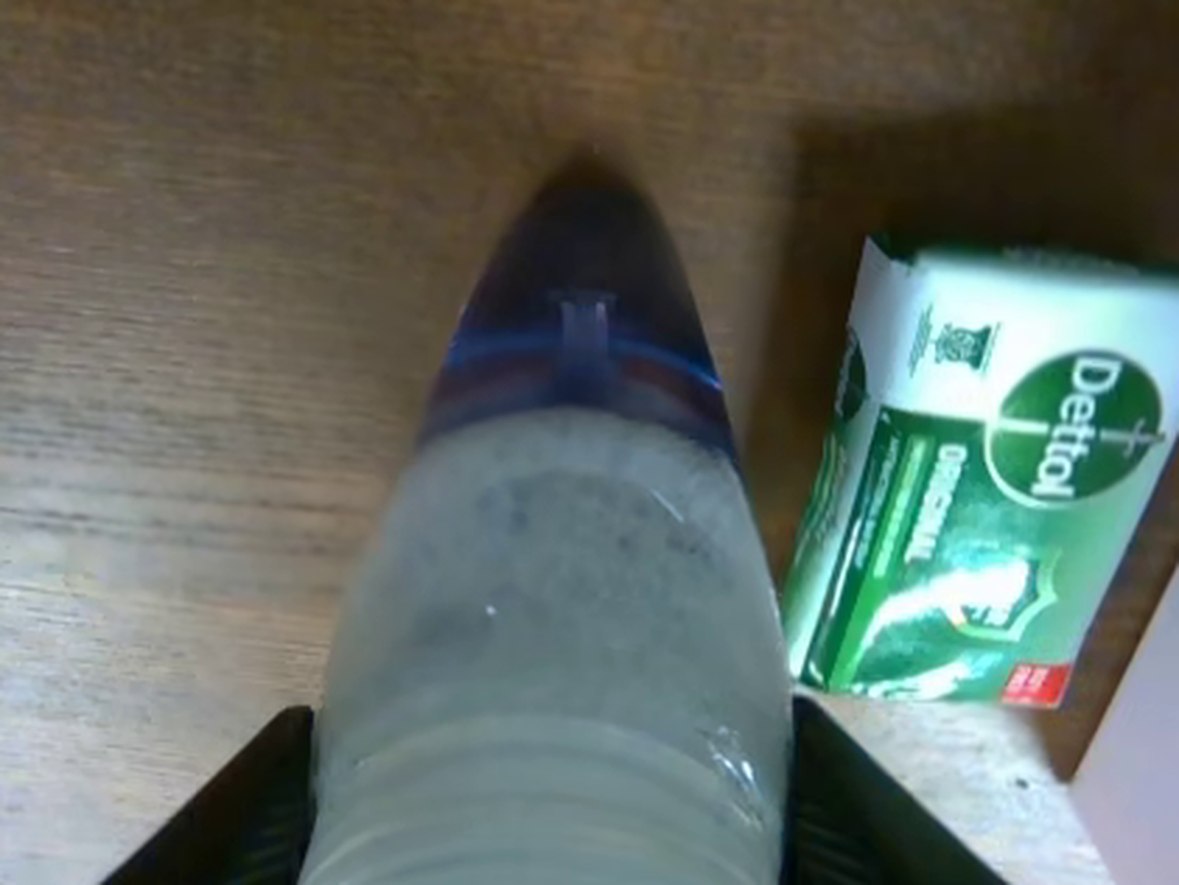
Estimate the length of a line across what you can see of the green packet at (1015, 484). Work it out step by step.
Physical size ≈ 5.5 cm
Edges: (828, 440), (1142, 514)
Size in pixels = sqrt((1142 - 828)^2 + (514 - 440)^2) = 323 px
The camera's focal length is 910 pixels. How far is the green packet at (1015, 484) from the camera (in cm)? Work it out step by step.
Depth = focal length * physical size / size in pixels = 910 * 5.5 / 323 = 15.5 cm
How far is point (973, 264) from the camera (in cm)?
14.2
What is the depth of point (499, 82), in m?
0.157
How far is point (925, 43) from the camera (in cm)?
15.1
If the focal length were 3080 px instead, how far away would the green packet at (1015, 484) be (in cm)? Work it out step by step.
Depth = focal length * physical size / size in pixels = 3080 * 5.5 / 323 = 52.4 cm
